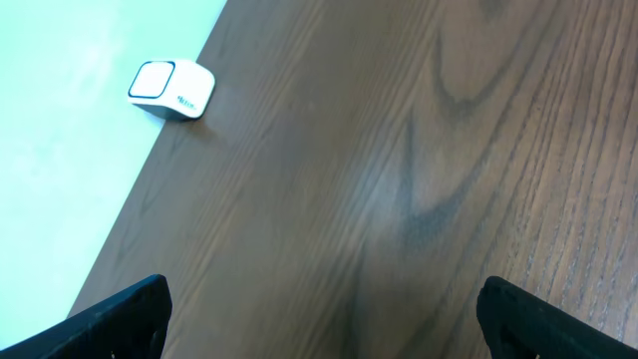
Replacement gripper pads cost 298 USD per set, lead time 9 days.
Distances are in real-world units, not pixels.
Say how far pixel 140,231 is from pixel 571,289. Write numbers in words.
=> Five hundred thirty-nine millimetres.
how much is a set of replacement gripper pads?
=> 298 USD
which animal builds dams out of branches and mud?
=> Beavers build dams from branches and mud.
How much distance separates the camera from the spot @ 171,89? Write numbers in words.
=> Four hundred ninety-five millimetres.
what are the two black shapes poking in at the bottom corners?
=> They look like the gripper's own fingers.
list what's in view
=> small white block-like item, brown wood-look surface, pale mint-green surface, black gripper fingers
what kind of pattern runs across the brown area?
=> It has a wood grain pattern with darker streaks.
